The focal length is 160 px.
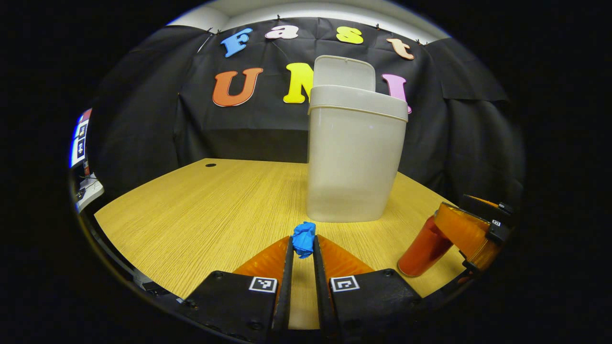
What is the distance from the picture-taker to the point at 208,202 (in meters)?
0.31

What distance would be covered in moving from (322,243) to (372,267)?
12.2cm

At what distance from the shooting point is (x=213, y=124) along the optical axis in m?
0.65

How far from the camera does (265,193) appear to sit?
15.52 inches

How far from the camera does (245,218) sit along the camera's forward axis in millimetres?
275

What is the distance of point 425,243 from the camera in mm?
125

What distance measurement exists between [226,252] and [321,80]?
48.6cm

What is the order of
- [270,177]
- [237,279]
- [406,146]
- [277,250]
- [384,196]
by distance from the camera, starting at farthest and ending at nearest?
1. [406,146]
2. [270,177]
3. [384,196]
4. [277,250]
5. [237,279]

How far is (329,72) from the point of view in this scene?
32.8cm

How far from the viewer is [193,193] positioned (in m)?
0.33

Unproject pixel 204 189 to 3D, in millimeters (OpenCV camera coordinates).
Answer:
(-286, 43, 369)

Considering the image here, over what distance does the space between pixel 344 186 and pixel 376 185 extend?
6.3 cm

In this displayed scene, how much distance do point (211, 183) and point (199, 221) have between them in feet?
0.68

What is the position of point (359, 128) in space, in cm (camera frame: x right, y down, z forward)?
(8.5, -8.4, 21.7)

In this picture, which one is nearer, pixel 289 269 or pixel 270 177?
pixel 289 269

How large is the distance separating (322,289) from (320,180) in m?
0.21

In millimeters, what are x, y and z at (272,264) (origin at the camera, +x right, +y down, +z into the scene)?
(-23, 73, 92)

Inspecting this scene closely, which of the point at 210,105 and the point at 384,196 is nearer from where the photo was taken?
the point at 384,196

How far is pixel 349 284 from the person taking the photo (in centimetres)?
6.1

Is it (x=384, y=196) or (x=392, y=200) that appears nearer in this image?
(x=384, y=196)

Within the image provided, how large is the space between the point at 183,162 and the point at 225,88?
546 millimetres

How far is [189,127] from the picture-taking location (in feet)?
2.11

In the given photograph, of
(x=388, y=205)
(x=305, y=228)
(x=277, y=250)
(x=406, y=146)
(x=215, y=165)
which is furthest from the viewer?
(x=406, y=146)
